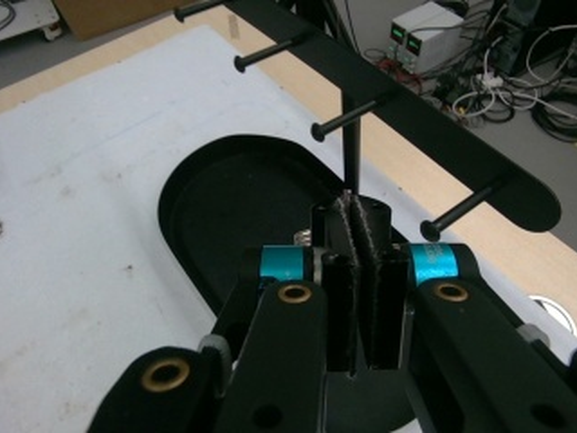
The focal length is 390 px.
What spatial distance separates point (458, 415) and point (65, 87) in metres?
0.579

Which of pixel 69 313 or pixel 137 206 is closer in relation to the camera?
pixel 69 313

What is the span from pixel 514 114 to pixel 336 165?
1.239m

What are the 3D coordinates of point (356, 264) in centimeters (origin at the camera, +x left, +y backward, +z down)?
(-1.5, -8.4, 1.0)

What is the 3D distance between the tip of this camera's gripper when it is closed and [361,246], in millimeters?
21

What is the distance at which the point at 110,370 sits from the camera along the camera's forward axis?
0.308 metres

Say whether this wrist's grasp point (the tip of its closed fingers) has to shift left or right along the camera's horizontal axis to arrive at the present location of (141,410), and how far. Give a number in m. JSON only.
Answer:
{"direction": "left", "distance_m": 0.032}

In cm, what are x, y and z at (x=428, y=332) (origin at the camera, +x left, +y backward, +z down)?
(-2.4, -6.5, 2.0)

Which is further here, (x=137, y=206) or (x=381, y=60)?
(x=381, y=60)

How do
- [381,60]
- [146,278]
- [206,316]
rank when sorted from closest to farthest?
[206,316] → [146,278] → [381,60]

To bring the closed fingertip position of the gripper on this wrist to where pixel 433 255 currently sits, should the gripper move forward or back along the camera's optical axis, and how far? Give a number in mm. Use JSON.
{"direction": "back", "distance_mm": 28}

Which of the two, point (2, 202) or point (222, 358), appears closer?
point (222, 358)

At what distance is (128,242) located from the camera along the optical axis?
14.59 inches

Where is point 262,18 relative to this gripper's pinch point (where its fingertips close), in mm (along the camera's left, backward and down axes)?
(29, -117, -122)

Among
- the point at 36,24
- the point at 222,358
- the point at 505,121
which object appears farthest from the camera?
the point at 36,24

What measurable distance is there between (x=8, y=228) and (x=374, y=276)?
1.402 feet

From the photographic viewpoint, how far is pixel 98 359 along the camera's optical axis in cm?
31.4

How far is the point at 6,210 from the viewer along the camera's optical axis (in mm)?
407

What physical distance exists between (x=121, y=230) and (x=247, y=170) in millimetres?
134

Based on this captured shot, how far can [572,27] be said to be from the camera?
126.5 cm

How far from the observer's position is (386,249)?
8.5cm

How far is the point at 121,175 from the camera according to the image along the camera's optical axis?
417 mm

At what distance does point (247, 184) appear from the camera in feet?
1.289

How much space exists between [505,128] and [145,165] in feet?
4.194

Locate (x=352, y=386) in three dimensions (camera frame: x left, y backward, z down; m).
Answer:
(-0.047, -0.284, 0.124)

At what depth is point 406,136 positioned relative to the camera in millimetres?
183

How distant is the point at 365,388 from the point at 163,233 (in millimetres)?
208
